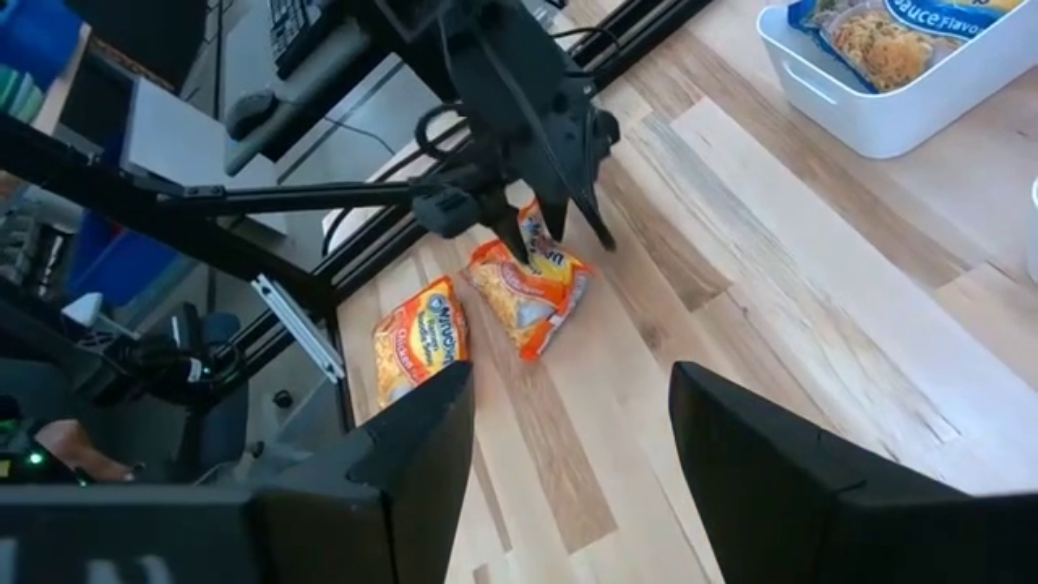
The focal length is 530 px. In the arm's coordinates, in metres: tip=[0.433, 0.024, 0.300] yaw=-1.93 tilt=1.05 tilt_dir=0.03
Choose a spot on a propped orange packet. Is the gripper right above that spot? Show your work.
Propped orange packet: pixel (424, 331)
Where the gripper would land: (811, 543)
Offset right in the image ~ -0.296 m
Offset up in the image ~ 0.210 m
Image right, in the arm's axes = (cos(yaw), sin(yaw)) = (cos(-1.93), sin(-1.93)) = (-0.352, -0.936)
Image up, in the arm's axes = (-sin(yaw), cos(yaw)) = (0.936, -0.352)
Move = offset right * image right + offset up * image up = -0.296 * (-0.352, -0.936) + 0.210 * (0.936, -0.352) = (0.301, 0.203) m
New position = tip + move = (0.433, 0.024) + (0.301, 0.203) = (0.734, 0.227) m
Distance to move = sqrt(0.301**2 + 0.203**2) = 0.363 m
Lined up (within 0.02 m)? 0.363 >= 0.02, so no
